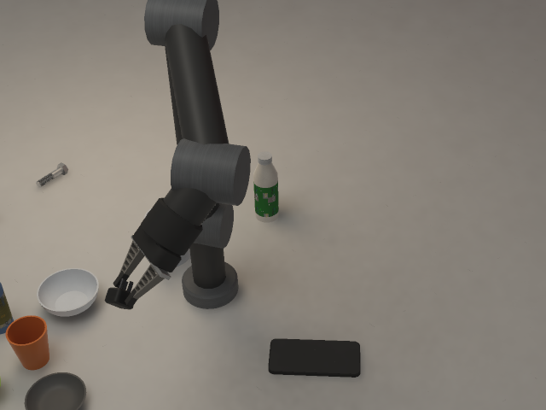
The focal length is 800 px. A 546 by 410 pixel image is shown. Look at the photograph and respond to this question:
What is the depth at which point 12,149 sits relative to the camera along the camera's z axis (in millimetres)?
1940

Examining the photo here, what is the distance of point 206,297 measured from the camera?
4.888ft

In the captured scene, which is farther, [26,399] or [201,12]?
[26,399]

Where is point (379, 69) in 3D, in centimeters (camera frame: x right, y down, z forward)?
(29.3, -37.3, 219.6)

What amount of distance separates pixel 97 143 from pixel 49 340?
2.082 ft

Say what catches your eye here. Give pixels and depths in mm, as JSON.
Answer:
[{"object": "cup", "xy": [27, 334], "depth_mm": 1420}, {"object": "bowl", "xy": [68, 291], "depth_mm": 1551}]

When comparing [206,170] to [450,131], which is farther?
[450,131]

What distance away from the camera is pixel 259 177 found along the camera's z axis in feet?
5.37

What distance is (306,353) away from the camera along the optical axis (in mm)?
1411

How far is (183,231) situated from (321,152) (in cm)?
87.2

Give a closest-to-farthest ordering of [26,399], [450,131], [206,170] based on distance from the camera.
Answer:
[206,170] → [26,399] → [450,131]

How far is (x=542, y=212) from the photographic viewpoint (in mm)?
1707

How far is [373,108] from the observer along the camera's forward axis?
80.38 inches

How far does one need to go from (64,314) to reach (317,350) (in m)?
0.47

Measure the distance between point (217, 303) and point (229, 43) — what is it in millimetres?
1061

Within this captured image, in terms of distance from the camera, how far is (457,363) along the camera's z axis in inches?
54.94

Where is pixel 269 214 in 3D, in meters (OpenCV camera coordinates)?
(-0.008, 0.021, 1.691)

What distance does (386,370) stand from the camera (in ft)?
4.55
